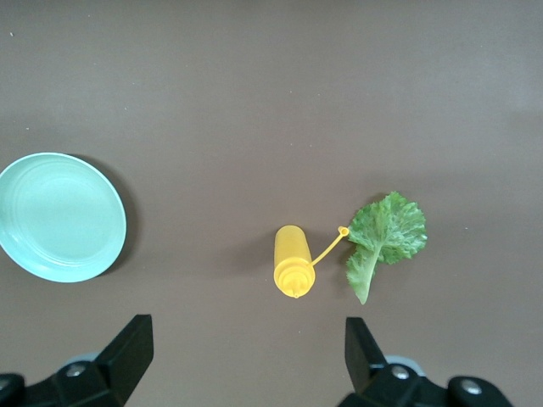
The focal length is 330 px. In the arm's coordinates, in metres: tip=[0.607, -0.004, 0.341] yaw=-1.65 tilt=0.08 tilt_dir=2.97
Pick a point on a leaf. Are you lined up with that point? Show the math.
Leaf: at (383, 239)
Going straight down, the gripper lands at: (265, 201)
Gap right in the image ≈ 0.175 m
Gap up in the image ≈ -0.056 m
Image right, in the arm's axes = (cos(yaw), sin(yaw)) = (cos(-1.65), sin(-1.65)) = (-0.079, -0.997)
Image up, in the arm's axes = (-sin(yaw), cos(yaw)) = (0.997, -0.079)
Move = gap right · image right + gap up · image up = 0.175 · (-0.079, -0.997) + (-0.056) · (0.997, -0.079) = (-0.070, -0.170) m
New position = tip + move = (0.607, -0.004) + (-0.070, -0.170) = (0.537, -0.174) m
Distance to move = √((-0.070)² + (-0.170)²) = 0.184 m
Lined up (within 0.02 m)? 0.184 ≥ 0.02, so no
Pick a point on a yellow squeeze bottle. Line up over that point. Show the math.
Yellow squeeze bottle: at (294, 259)
Going straight down, the gripper lands at: (265, 201)
Gap right in the image ≈ 0.036 m
Gap up in the image ≈ -0.044 m
Image right, in the arm's axes = (cos(yaw), sin(yaw)) = (cos(-1.65), sin(-1.65)) = (-0.079, -0.997)
Image up, in the arm's axes = (-sin(yaw), cos(yaw)) = (0.997, -0.079)
Move = gap right · image right + gap up · image up = 0.036 · (-0.079, -0.997) + (-0.044) · (0.997, -0.079) = (-0.047, -0.032) m
New position = tip + move = (0.607, -0.004) + (-0.047, -0.032) = (0.560, -0.036) m
Distance to move = √((-0.047)² + (-0.032)²) = 0.057 m
Lined up before moving (within 0.02 m)? 0.057 ≥ 0.02, so no
